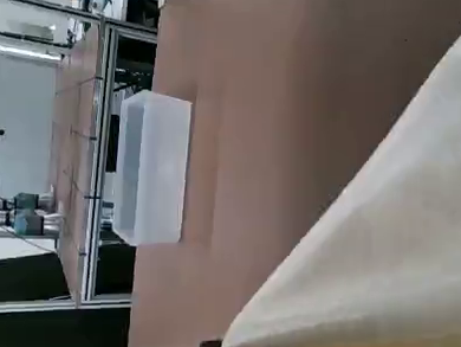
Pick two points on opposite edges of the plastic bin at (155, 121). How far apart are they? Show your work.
Real span ~ 29.9 cm
Edges: (145, 243), (157, 94)
Span in the image = sqrt((157 - 145)**2 + (243 - 94)**2) = 149 px
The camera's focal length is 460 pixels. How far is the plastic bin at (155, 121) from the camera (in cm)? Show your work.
Depth = focal length * real span / span in the image = 460 * 29.9 / 149 = 92.3 cm
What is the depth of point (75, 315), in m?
2.016
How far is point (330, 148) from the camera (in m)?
0.525
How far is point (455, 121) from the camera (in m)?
0.176
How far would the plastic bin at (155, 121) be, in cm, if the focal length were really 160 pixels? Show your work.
Depth = focal length * real span / span in the image = 160 * 29.9 / 149 = 32.1 cm
